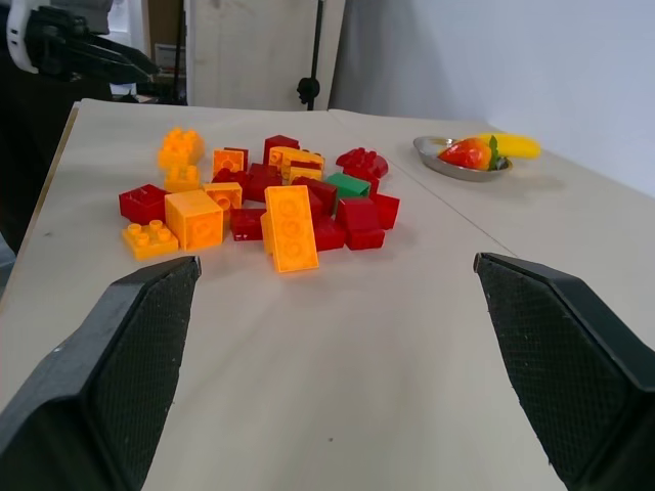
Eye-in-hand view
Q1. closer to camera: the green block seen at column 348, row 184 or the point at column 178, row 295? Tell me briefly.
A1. Looks like the point at column 178, row 295.

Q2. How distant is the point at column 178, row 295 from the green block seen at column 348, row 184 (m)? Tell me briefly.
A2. Approximately 0.323 m.

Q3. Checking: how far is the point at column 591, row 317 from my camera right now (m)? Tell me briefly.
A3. The depth is 0.067 m.

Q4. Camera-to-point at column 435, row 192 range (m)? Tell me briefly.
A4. About 0.499 m.

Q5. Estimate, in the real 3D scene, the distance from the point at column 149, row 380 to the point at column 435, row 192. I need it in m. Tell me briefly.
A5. The distance is about 0.468 m.

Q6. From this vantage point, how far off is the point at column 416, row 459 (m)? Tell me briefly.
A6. Maybe 0.189 m.

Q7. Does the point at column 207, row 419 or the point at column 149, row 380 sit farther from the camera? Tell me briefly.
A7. It's the point at column 207, row 419.

